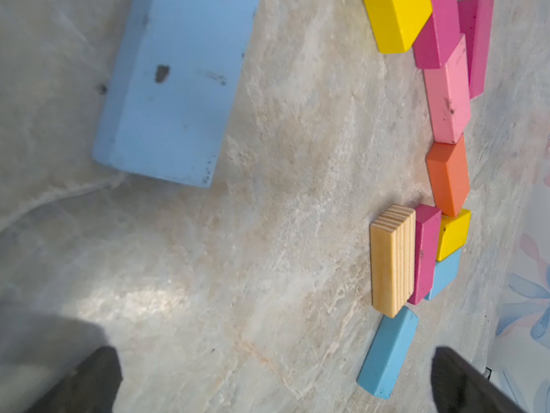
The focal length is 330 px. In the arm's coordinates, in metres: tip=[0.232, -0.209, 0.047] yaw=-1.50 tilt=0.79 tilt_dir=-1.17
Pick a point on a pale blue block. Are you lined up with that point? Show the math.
Pale blue block: at (179, 48)
Going straight down, the gripper lands at: (213, 306)
Error right in the image ~ -0.015 m
Error up in the image ~ 0.080 m
Image right, in the arm's axes = (cos(yaw), sin(yaw)) = (cos(-1.50), sin(-1.50)) = (0.071, -0.997)
Image up, in the arm's axes = (-sin(yaw), cos(yaw)) = (0.997, 0.071)
Move = error right * image right + error up * image up = -0.015 * (0.071, -0.997) + 0.080 * (0.997, 0.071) = (0.079, 0.021) m
Goal = tip + move = (0.232, -0.209) + (0.079, 0.021) = (0.311, -0.188) m
Distance to move = sqrt(0.079**2 + 0.021**2) = 0.082 m
Lined up (within 0.02 m)? 0.082 >= 0.02, so no
